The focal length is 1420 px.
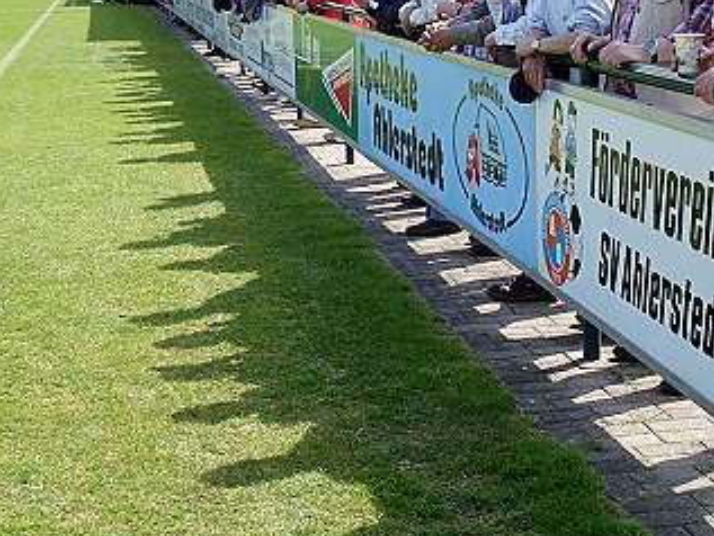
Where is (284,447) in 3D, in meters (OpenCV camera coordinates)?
(-0.27, 0.66, 5.33)

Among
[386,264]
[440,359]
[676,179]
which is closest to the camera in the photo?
[676,179]

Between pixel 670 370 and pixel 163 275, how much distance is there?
12.6 feet

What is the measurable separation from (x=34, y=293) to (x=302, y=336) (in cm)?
180

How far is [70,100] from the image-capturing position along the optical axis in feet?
56.5

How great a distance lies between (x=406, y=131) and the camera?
8.83 metres

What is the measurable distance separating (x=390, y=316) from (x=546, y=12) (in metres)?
1.69

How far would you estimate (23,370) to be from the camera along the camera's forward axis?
6347mm

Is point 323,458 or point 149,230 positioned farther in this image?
point 149,230

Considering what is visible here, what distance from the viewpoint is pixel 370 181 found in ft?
36.1

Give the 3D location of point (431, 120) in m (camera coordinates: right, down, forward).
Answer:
(0.43, -0.84, 8.11)

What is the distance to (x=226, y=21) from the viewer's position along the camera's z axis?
20576 millimetres

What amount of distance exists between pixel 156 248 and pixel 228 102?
7943 mm

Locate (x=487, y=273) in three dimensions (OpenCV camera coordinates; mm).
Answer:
(726, 31, 7911)

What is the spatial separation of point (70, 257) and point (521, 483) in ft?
14.4

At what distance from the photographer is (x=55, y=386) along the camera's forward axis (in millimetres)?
6100

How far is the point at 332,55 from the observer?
37.6 ft

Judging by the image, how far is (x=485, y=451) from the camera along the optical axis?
5205 mm

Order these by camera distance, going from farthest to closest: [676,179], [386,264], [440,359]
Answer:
1. [386,264]
2. [440,359]
3. [676,179]

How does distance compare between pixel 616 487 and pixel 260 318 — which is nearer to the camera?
pixel 616 487

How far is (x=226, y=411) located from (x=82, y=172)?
21.2ft

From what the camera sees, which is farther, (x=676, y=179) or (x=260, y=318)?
(x=260, y=318)

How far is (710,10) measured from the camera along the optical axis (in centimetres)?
540
